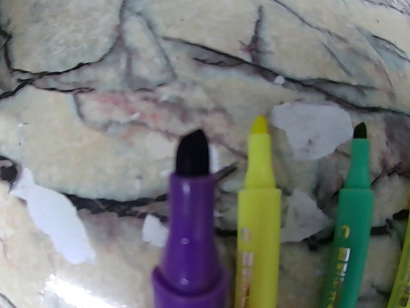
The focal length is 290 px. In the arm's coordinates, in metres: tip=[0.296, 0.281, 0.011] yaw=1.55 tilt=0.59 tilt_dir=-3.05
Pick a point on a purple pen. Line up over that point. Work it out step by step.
Purple pen: at (191, 243)
Going straight down, the gripper lands at: (198, 287)
Offset right in the picture ≈ 0.000 m
Offset up in the picture ≈ 0.027 m
Picture right, in the arm's axes = (cos(yaw), sin(yaw)) = (cos(1.55), sin(1.55)) = (0.021, 1.000)
Picture up, in the arm's axes = (-sin(yaw), cos(yaw)) = (-1.000, 0.021)
Move = offset right × picture right + offset up × picture up = 0.000 × (0.021, 1.000) + 0.027 × (-1.000, 0.021) = (-0.027, 0.001) m
New position = tip + move = (0.296, 0.281) + (-0.027, 0.001) = (0.269, 0.282) m
Distance to move = √((-0.027)² + 0.001²) = 0.027 m
Lined up to begin with (within 0.02 m)? 0.027 ≥ 0.02, so no
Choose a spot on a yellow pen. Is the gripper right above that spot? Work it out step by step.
Yellow pen: at (259, 209)
Going straight down, the gripper lands at: (198, 287)
Offset right in the picture ≈ 0.021 m
Offset up in the picture ≈ 0.032 m
Picture right, in the arm's axes = (cos(yaw), sin(yaw)) = (cos(1.55), sin(1.55)) = (0.021, 1.000)
Picture up, in the arm's axes = (-sin(yaw), cos(yaw)) = (-1.000, 0.021)
Move = offset right × picture right + offset up × picture up = 0.021 × (0.021, 1.000) + 0.032 × (-1.000, 0.021) = (-0.032, 0.022) m
New position = tip + move = (0.296, 0.281) + (-0.032, 0.022) = (0.264, 0.303) m
Distance to move = √((-0.032)² + 0.022²) = 0.039 m
Lined up (within 0.02 m)? 0.039 ≥ 0.02, so no
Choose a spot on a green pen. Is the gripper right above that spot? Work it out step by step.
Green pen: at (348, 226)
Going straight down, the gripper lands at: (198, 287)
Offset right in the picture ≈ 0.056 m
Offset up in the picture ≈ 0.024 m
Picture right, in the arm's axes = (cos(yaw), sin(yaw)) = (cos(1.55), sin(1.55)) = (0.021, 1.000)
Picture up, in the arm's axes = (-sin(yaw), cos(yaw)) = (-1.000, 0.021)
Move = offset right × picture right + offset up × picture up = 0.056 × (0.021, 1.000) + 0.024 × (-1.000, 0.021) = (-0.023, 0.057) m
New position = tip + move = (0.296, 0.281) + (-0.023, 0.057) = (0.273, 0.338) m
Distance to move = √((-0.023)² + 0.057²) = 0.061 m
Lined up (within 0.02 m)? 0.061 ≥ 0.02, so no
